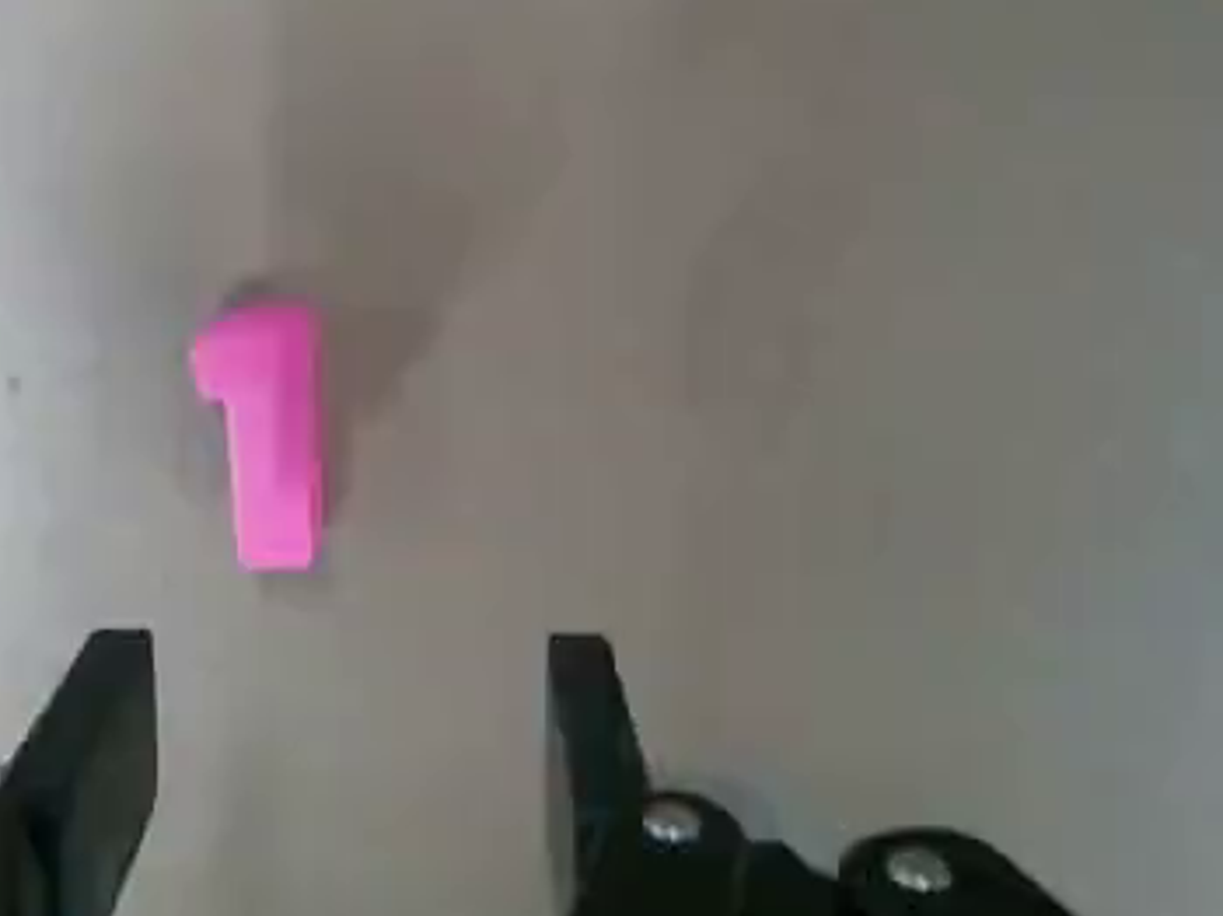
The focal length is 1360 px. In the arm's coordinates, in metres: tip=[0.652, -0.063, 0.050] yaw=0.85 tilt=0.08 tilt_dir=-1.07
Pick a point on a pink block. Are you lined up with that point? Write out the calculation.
Pink block: pixel (260, 351)
Spot straight below the gripper: (385, 524)
Error right in the picture ≈ -0.017 m
Error up in the picture ≈ 0.029 m
Picture right, in the arm's axes = (cos(yaw), sin(yaw)) = (cos(0.85), sin(0.85)) = (0.660, 0.751)
Picture up, in the arm's axes = (-sin(yaw), cos(yaw)) = (-0.751, 0.660)
Move = error right × picture right + error up × picture up = -0.017 × (0.660, 0.751) + 0.029 × (-0.751, 0.660) = (-0.033, 0.006) m
Goal = tip + move = (0.652, -0.063) + (-0.033, 0.006) = (0.619, -0.057) m
Distance to move = √((-0.033)² + 0.006²) = 0.034 m
Lined up (within 0.02 m)? 0.034 ≥ 0.02, so no
